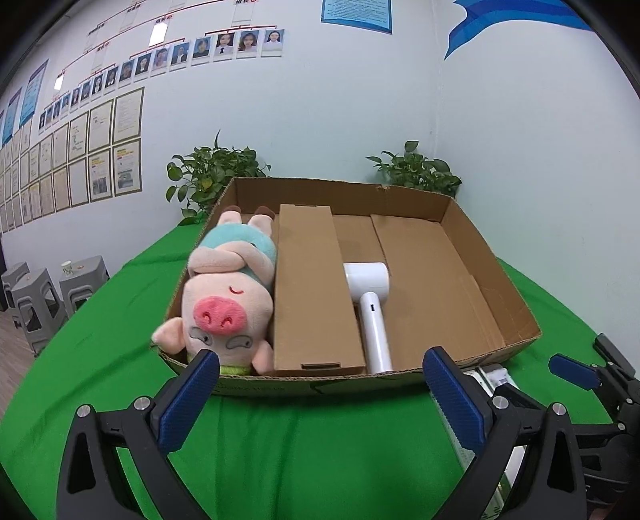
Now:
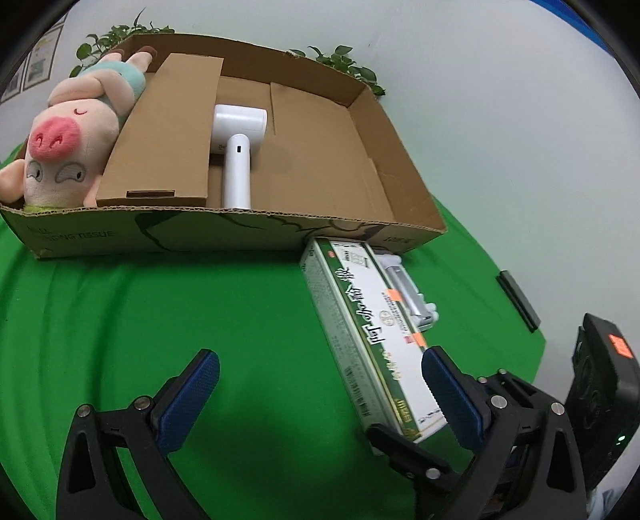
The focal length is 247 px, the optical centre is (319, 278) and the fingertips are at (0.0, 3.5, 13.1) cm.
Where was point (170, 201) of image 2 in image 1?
[338, 372]
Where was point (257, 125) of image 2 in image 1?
[381, 281]
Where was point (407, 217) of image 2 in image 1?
[510, 329]
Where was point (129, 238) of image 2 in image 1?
[296, 390]
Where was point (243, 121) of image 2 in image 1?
[369, 279]
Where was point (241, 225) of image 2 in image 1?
[389, 379]
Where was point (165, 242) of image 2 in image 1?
[326, 391]
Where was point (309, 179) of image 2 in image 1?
[428, 315]
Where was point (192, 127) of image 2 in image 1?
[335, 299]
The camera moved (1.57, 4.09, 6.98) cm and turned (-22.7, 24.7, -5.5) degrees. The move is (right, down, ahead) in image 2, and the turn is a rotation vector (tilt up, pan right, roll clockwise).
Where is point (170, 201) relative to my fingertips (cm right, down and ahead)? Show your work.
In image 1: (338, 372)
Lens distortion: too large to triangulate
Depth: about 12.5 cm
Right of the camera: about -9.1 cm
Down from the camera: about -4.6 cm
From the fingertips = (right, down, depth) - fingertips = (-9.1, -4.6, 12.5) - (0.0, 3.5, 13.1) = (-9.1, -8.1, -0.6) cm
Between the fingers? no
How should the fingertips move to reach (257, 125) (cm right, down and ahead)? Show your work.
In image 1: (381, 281)
Lens distortion: too large to triangulate
Depth: about 20.1 cm
Right of the camera: about -6.1 cm
Down from the camera: about -14.9 cm
From the fingertips = (right, down, depth) - fingertips = (-6.1, -14.9, 20.1) - (0.0, 3.5, 13.1) = (-6.1, -18.4, 7.0) cm
Between the fingers? no
